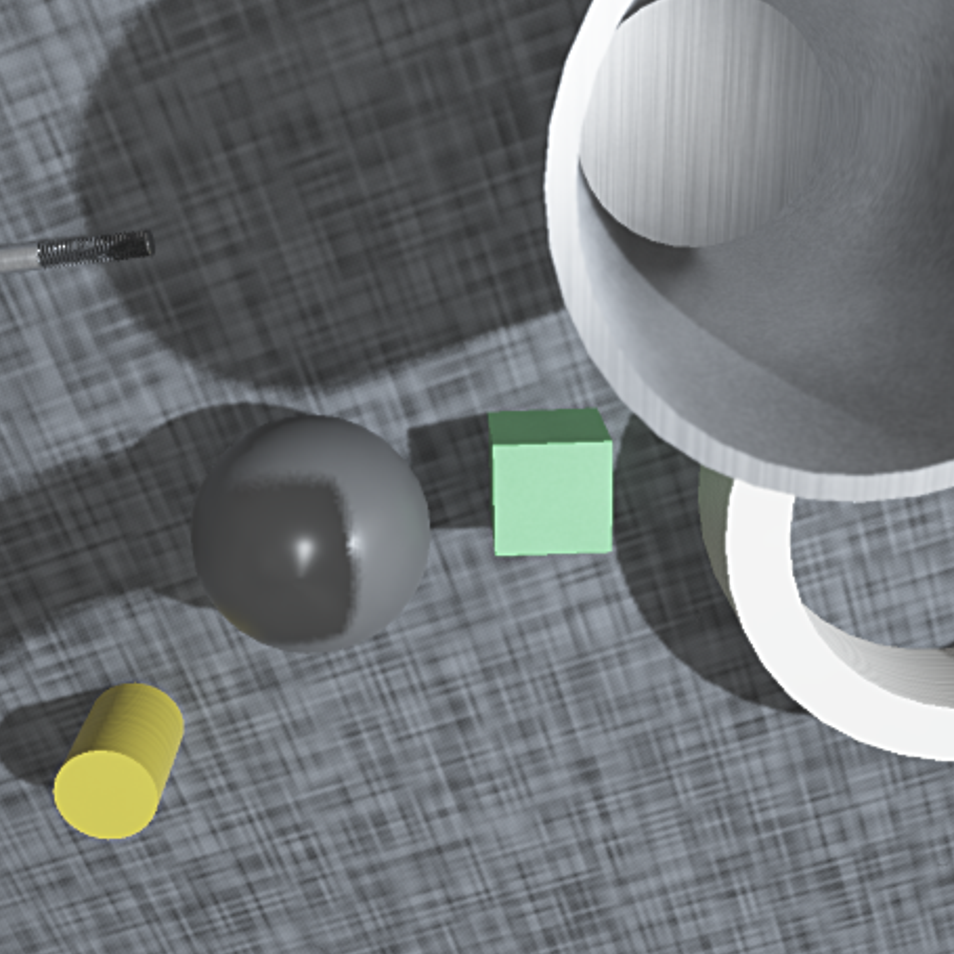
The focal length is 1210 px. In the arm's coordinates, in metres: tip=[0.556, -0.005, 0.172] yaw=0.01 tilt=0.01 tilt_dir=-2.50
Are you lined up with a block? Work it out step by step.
Block: pixel (550, 481)
Spot straight below the gripper: (422, 400)
Error right in the picture ≈ 0.023 m
Error up in the picture ≈ -0.009 m
Picture right, in the arm's axes = (cos(yaw), sin(yaw)) = (cos(0.01), sin(0.01)) = (1.000, 0.010)
Picture up, in the arm's axes = (-sin(yaw), cos(yaw)) = (-0.010, 1.000)
Move = error right × picture right + error up × picture up = 0.023 × (1.000, 0.010) + (-0.009) × (-0.010, 1.000) = (0.023, -0.009) m
New position = tip + move = (0.556, -0.005) + (0.023, -0.009) = (0.579, -0.014) m
Length of the move = √(0.023² + (-0.009)²) = 0.025 m
Lined up (within 0.02 m)? 0.025 ≥ 0.02, so no
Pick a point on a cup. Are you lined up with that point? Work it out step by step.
Cup: pixel (890, 208)
Spot straight below the gripper: (422, 400)
Error right in the picture ≈ 0.071 m
Error up in the picture ≈ 0.041 m
Picture right, in the arm's axes = (cos(yaw), sin(yaw)) = (cos(0.01), sin(0.01)) = (1.000, 0.010)
Picture up, in the arm's axes = (-sin(yaw), cos(yaw)) = (-0.010, 1.000)
Move = error right × picture right + error up × picture up = 0.071 × (1.000, 0.010) + 0.041 × (-0.010, 1.000) = (0.071, 0.042) m
New position = tip + move = (0.556, -0.005) + (0.071, 0.042) = (0.627, 0.037) m
Length of the move = √(0.071² + 0.042²) = 0.082 m
Lined up (within 0.02 m)? 0.082 ≥ 0.02, so no
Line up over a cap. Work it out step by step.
Cap: pixel (120, 762)
Spot straight below the gripper: (422, 400)
Error right in the picture ≈ -0.056 m
Error up in the picture ≈ -0.064 m
Picture right, in the arm's axes = (cos(yaw), sin(yaw)) = (cos(0.01), sin(0.01)) = (1.000, 0.010)
Picture up, in the arm's axes = (-sin(yaw), cos(yaw)) = (-0.010, 1.000)
Move = error right × picture right + error up × picture up = -0.056 × (1.000, 0.010) + (-0.064) × (-0.010, 1.000) = (-0.055, -0.065) m
New position = tip + move = (0.556, -0.005) + (-0.055, -0.065) = (0.501, -0.070) m
Length of the move = √((-0.055)² + (-0.065)²) = 0.085 m
Lined up before the move (within 0.02 m)? 0.085 ≥ 0.02, so no
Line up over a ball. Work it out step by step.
Ball: pixel (311, 533)
Spot straight below the gripper: (422, 400)
Error right in the picture ≈ -0.017 m
Error up in the picture ≈ -0.011 m
Picture right, in the arm's axes = (cos(yaw), sin(yaw)) = (cos(0.01), sin(0.01)) = (1.000, 0.010)
Picture up, in the arm's axes = (-sin(yaw), cos(yaw)) = (-0.010, 1.000)
Move = error right × picture right + error up × picture up = -0.017 × (1.000, 0.010) + (-0.011) × (-0.010, 1.000) = (-0.017, -0.011) m
New position = tip + move = (0.556, -0.005) + (-0.017, -0.011) = (0.539, -0.016) m
Length of the move = √((-0.017)² + (-0.011)²) = 0.02025 m
Lined up before the move (within 0.02 m)? 0.02025 ≥ 0.02, so no
